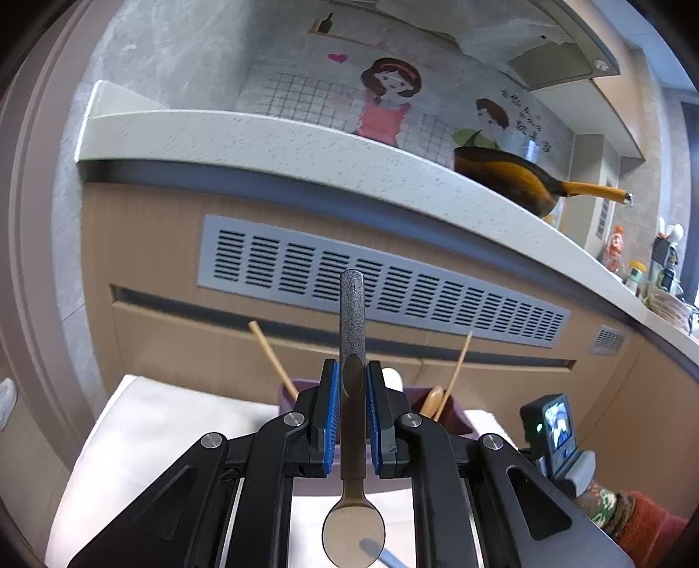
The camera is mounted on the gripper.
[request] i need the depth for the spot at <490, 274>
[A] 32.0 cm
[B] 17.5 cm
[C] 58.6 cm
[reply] A
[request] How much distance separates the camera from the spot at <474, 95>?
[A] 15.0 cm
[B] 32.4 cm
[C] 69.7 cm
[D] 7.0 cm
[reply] C
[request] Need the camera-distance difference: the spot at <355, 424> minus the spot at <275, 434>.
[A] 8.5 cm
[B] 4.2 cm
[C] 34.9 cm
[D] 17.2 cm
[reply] B
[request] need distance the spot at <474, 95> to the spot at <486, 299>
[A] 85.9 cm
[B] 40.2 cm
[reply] A
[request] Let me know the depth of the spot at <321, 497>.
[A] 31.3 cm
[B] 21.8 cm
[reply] B
